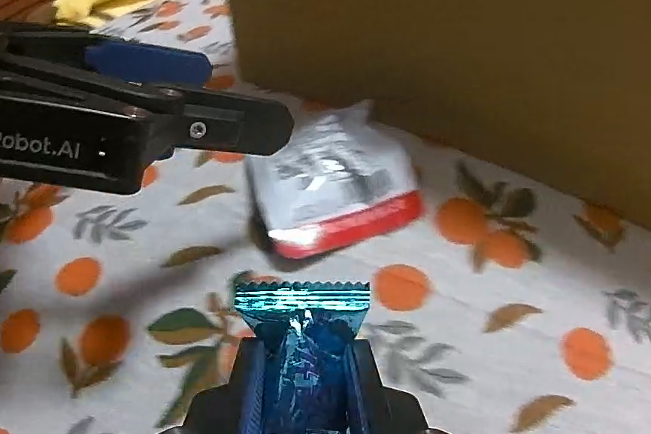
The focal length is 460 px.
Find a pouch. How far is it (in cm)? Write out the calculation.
Location: (337, 185)
Edge pixels: (252, 207), (408, 153)
Size in the image = √((408 - 252)² + (207 - 153)²) = 165 px
True size ≈ 6.9 cm
Depth = focal length × true size / size in the image = 460 × 6.9 / 165 = 19.2 cm
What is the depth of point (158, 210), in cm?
19.8
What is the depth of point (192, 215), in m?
0.19
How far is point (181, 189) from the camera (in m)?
0.21
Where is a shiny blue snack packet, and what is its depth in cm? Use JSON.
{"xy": [304, 396], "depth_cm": 10.7}
